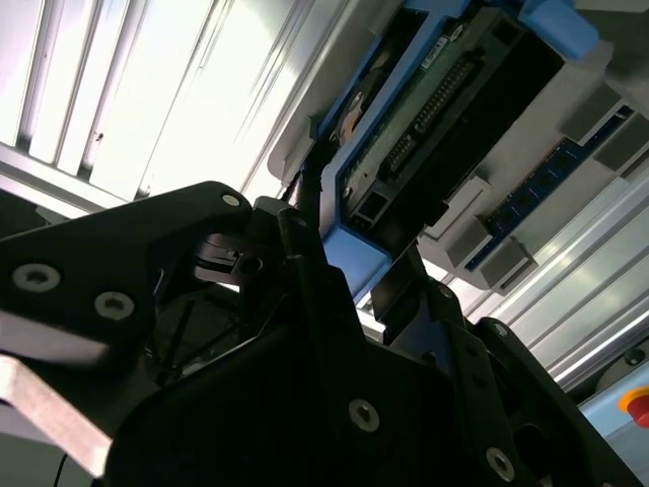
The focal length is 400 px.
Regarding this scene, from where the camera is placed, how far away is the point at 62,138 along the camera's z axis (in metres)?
0.263

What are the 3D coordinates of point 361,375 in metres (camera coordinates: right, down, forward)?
(0.007, 0.025, 0.073)

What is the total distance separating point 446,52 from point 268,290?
83mm

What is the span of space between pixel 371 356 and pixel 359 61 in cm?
19.5

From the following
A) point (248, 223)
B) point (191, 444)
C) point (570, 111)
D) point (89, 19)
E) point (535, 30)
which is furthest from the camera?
point (570, 111)

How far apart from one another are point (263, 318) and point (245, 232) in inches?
0.99

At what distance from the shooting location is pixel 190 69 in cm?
24.2

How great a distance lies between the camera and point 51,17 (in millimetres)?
226

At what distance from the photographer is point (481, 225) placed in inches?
11.05

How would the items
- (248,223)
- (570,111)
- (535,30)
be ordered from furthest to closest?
1. (570,111)
2. (248,223)
3. (535,30)

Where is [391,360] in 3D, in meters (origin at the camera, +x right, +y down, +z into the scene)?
(0.015, 0.026, 0.088)

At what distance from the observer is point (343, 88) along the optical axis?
0.790ft

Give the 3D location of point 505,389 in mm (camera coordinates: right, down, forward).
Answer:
(47, 38, 103)

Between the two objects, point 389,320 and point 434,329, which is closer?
point 434,329

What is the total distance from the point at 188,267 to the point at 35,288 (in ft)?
0.140

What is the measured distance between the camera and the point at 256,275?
0.112 metres

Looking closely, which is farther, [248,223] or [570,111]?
[570,111]

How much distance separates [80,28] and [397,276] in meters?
0.232

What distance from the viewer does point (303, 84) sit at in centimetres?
24.7

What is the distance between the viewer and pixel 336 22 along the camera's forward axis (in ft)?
0.747

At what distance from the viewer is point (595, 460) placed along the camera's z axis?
0.275 ft

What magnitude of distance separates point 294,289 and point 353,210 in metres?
0.038
